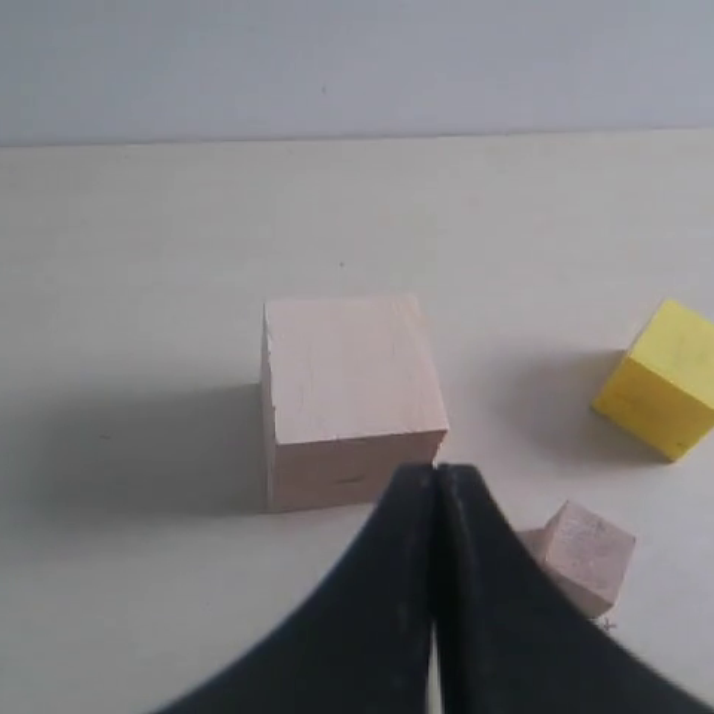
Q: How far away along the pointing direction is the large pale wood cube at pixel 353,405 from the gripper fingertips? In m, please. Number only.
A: 0.203
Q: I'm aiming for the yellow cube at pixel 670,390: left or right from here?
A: right
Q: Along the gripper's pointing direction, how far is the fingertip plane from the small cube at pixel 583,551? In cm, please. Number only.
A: 19.5
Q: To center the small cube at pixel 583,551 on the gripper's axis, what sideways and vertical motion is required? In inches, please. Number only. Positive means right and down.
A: +2.8, +6.2
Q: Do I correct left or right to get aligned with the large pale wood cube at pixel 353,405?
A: left
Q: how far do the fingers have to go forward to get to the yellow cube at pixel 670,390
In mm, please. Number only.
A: 272
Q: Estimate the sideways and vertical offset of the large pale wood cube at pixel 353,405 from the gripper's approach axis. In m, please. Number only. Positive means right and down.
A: -0.040, +0.082
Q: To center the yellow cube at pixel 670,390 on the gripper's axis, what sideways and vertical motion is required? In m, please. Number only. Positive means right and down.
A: +0.130, +0.108
